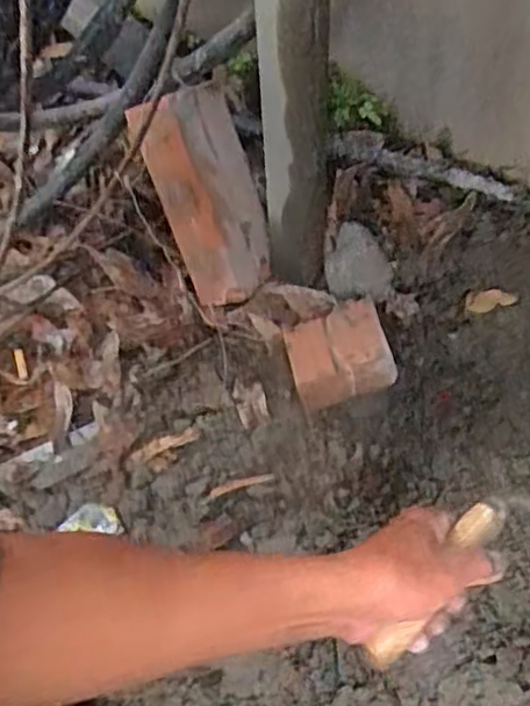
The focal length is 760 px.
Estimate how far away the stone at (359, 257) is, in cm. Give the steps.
Endpoints: (354, 221), (354, 297)
True span ~ 7.8 cm
Apparent span = 297 - 221 = 76 px
Depth = focal length * true span / apparent span = 760 * 7.8 / 76 = 78.0 cm
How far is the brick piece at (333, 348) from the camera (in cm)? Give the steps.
Endpoints: (290, 369), (386, 337)
True span ~ 9.8 cm
Apparent span = sqrt((386 - 290)**2 + (369 - 337)**2) = 101 px
Depth = focal length * true span / apparent span = 760 * 9.8 / 101 = 73.7 cm
